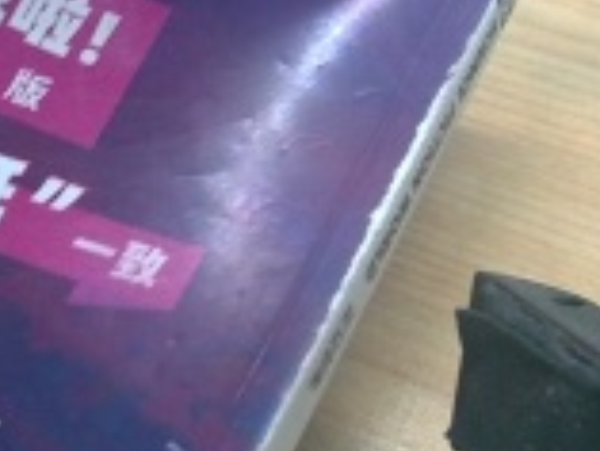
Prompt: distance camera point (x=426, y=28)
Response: It's roughly 12.3 cm from the lens.

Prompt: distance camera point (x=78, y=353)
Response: It's roughly 9.8 cm from the lens.

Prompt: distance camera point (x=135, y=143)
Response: It's roughly 11.0 cm from the lens.

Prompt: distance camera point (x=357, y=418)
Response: It's roughly 13.1 cm from the lens.

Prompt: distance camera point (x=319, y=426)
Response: It's roughly 13.0 cm from the lens.

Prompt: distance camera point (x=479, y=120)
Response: It's roughly 16.9 cm from the lens.

